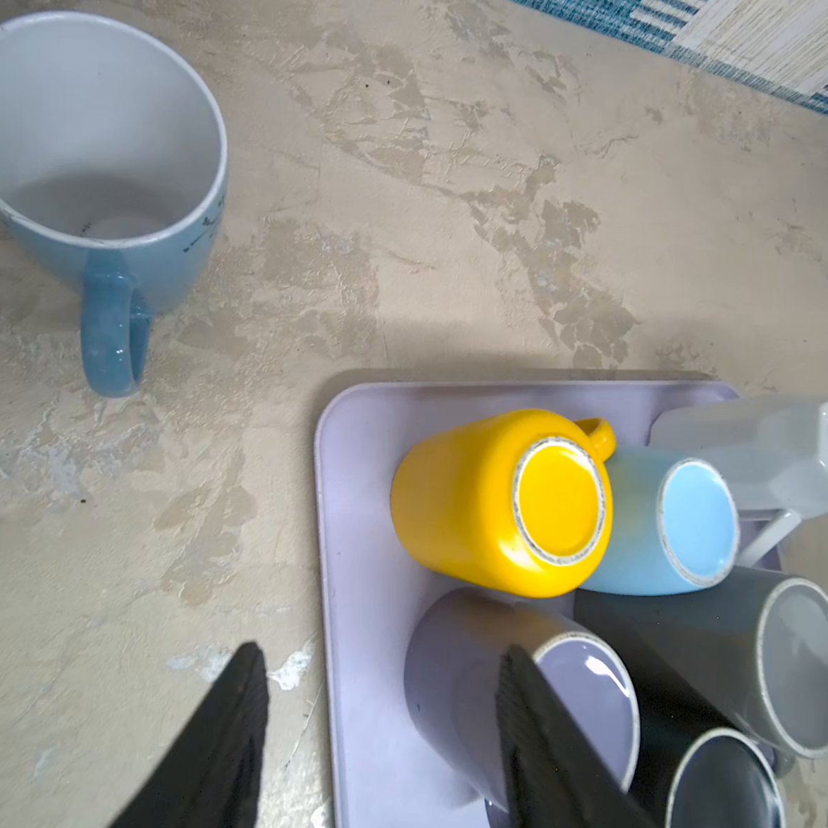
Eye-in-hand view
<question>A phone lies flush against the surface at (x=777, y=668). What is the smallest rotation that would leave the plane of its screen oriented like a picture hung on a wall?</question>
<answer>85°</answer>
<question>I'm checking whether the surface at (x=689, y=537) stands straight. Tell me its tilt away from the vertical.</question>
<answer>89°</answer>
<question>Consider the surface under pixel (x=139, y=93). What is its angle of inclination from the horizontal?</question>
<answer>81°</answer>
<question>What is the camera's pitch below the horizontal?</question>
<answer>64°</answer>
